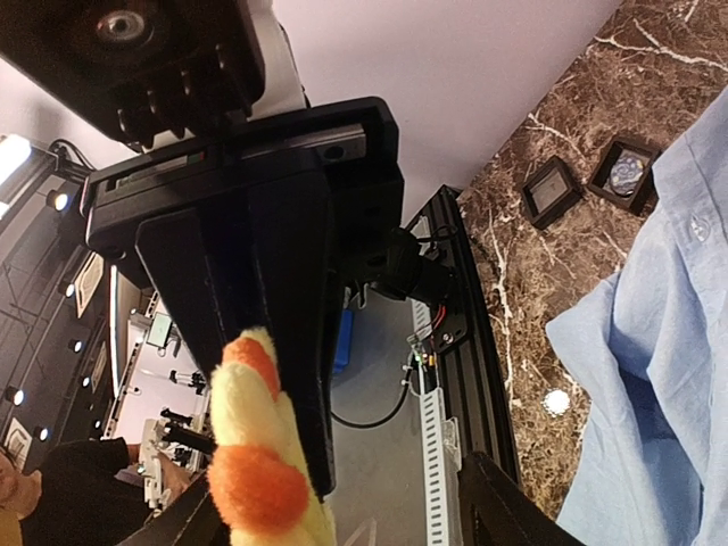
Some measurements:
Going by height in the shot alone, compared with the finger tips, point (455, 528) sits lower.
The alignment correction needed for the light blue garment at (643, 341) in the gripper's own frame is 7.4in right and 1.6in down.
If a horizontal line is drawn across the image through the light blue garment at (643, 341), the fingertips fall below it.
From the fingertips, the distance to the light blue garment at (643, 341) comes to 8.6in.
